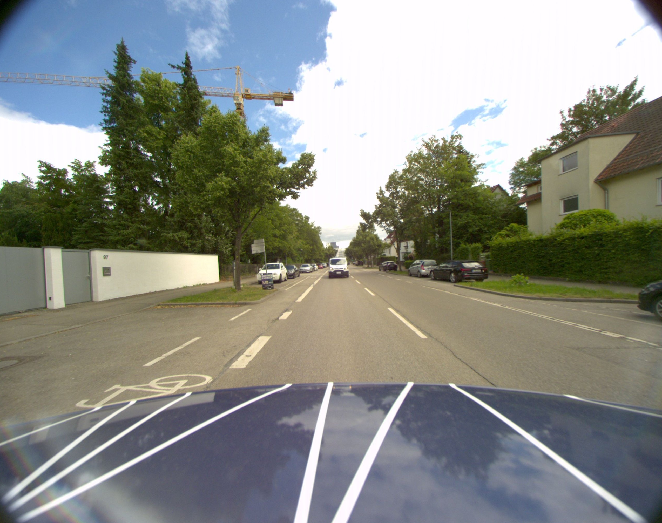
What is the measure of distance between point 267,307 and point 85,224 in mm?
23461

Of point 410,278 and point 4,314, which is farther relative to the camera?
point 410,278

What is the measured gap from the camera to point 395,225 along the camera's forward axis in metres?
26.5

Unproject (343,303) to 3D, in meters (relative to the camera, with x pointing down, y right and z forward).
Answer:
(1.65, 0.50, 9.19)

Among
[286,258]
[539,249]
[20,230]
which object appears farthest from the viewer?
[286,258]

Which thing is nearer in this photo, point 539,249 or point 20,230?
point 539,249

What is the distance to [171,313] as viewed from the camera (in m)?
8.49

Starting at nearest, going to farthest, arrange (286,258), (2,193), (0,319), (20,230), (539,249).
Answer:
(0,319) < (539,249) < (2,193) < (20,230) < (286,258)

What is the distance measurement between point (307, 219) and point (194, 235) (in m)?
46.2

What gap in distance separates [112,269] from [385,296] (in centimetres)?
1236

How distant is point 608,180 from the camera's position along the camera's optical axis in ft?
47.2

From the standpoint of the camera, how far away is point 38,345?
17.7ft

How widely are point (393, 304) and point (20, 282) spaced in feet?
41.0

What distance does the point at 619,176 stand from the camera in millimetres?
13372

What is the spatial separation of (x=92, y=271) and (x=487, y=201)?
96.3ft

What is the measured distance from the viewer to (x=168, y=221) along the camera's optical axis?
19.9m

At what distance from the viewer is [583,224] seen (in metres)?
12.3

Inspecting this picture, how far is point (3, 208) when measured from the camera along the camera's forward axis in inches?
722

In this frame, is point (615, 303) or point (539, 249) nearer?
point (615, 303)

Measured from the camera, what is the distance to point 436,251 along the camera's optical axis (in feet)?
89.8

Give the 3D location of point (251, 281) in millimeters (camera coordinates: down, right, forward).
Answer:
(1807, -7045, 20961)

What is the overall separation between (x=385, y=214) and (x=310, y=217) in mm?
39500

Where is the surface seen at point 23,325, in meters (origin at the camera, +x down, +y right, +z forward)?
(1.84, -8.75, 6.71)
